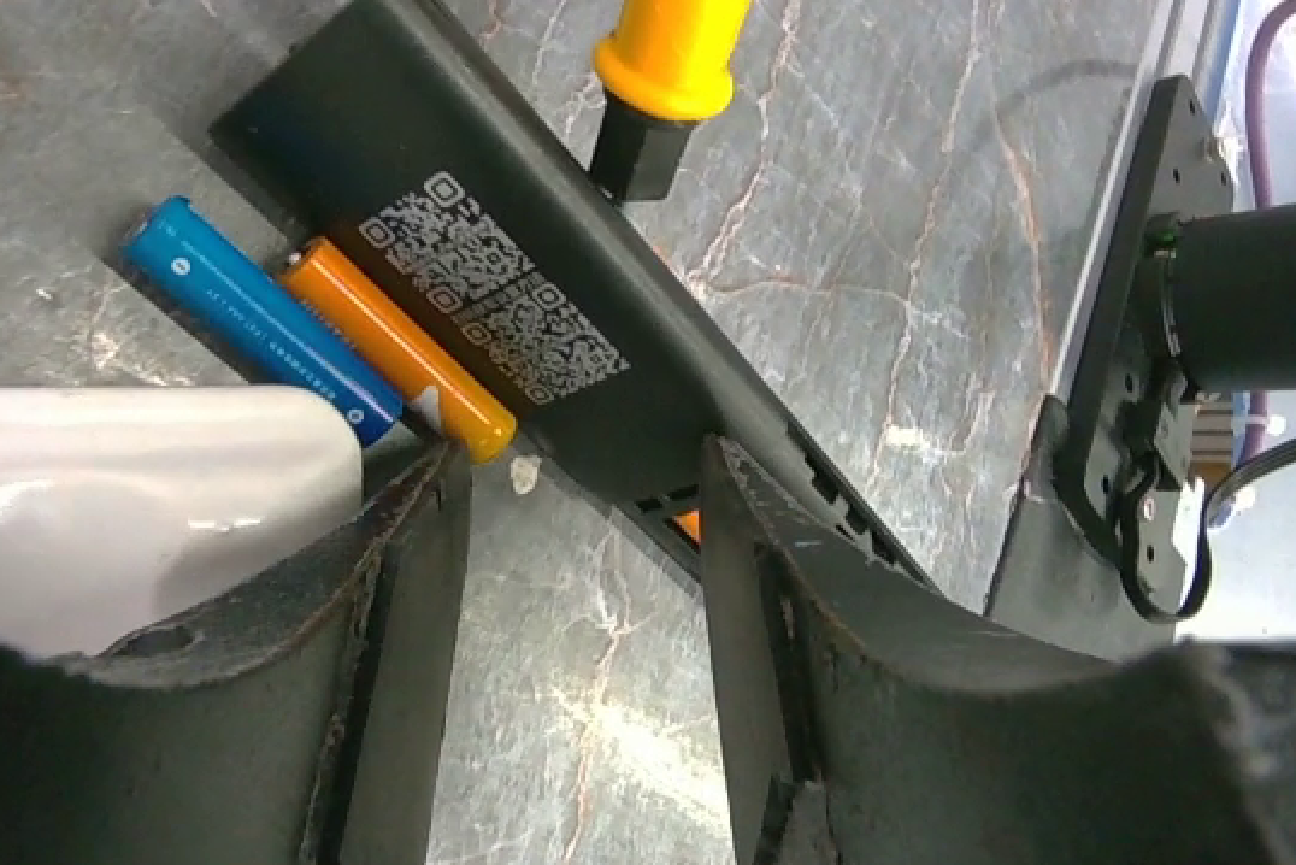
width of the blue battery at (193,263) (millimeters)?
Around 10 millimeters
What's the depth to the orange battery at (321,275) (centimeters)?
Around 13.4 centimeters
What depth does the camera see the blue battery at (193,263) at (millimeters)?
Around 123 millimeters
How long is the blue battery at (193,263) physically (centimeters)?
Around 4.3 centimeters
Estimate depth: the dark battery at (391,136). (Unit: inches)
Around 4.8 inches
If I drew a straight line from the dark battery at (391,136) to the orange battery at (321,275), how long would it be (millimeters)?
Around 24 millimeters
